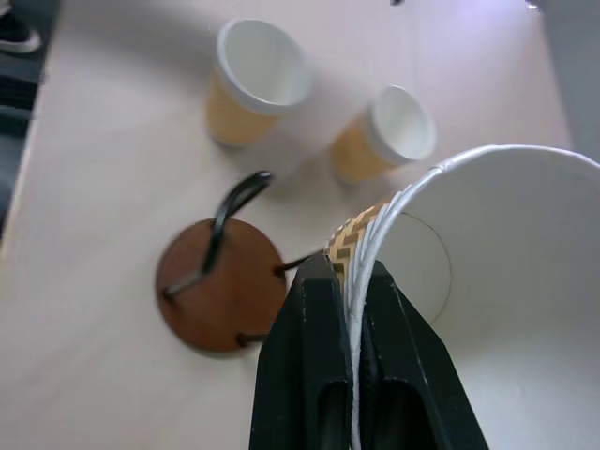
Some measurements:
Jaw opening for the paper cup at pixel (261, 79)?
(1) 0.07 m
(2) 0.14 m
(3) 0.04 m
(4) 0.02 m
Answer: 1
